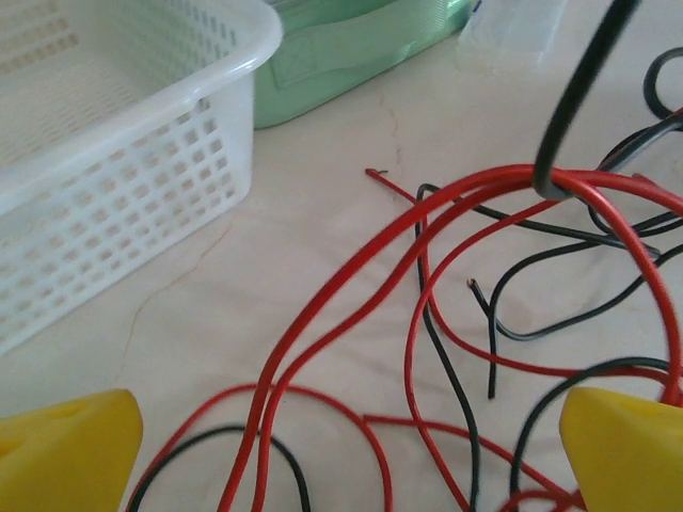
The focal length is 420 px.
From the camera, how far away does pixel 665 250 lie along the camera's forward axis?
218 mm

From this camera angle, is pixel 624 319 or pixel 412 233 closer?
pixel 624 319

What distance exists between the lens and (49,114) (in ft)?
1.120

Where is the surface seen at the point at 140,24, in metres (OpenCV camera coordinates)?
(-0.145, -0.166, 0.298)

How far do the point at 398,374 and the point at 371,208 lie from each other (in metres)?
0.104

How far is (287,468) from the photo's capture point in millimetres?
175

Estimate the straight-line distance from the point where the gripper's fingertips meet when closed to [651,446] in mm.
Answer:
55

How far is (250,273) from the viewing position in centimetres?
23.6

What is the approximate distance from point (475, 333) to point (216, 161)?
0.507 feet

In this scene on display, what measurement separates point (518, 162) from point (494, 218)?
0.052 m

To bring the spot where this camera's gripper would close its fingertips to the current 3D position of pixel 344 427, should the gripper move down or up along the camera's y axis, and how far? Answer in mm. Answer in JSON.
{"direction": "down", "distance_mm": 40}

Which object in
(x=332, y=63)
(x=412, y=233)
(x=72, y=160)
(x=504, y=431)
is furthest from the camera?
(x=332, y=63)

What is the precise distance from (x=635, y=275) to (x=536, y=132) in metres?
0.117

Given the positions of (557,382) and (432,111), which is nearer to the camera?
(557,382)

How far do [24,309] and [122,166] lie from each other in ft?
0.286

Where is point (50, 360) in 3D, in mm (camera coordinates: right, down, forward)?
(-152, 55, 216)

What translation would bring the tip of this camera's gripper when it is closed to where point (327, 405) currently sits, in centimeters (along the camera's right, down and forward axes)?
(-0.8, 3.3, 9.5)

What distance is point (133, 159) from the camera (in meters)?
0.172

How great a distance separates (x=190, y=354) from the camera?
0.211 meters

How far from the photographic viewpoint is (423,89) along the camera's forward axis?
32.1cm

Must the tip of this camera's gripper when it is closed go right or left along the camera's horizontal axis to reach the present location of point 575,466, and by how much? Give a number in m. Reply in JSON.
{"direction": "right", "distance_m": 0.049}

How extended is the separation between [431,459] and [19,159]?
34.7 cm

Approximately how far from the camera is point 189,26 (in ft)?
0.823

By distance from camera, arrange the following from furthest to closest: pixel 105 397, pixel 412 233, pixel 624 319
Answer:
pixel 412 233
pixel 624 319
pixel 105 397

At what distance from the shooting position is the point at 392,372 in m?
0.195

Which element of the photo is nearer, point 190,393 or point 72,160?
point 72,160

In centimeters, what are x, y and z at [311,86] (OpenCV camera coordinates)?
(-2.2, -12.0, 29.8)
